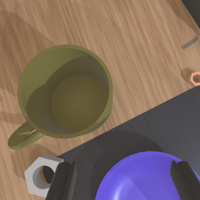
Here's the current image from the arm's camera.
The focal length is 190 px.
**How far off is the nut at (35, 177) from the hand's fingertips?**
120 mm

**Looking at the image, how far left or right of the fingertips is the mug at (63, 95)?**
left: 67 mm

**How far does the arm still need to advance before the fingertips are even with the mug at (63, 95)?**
104 mm

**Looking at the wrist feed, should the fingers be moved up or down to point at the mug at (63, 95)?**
up

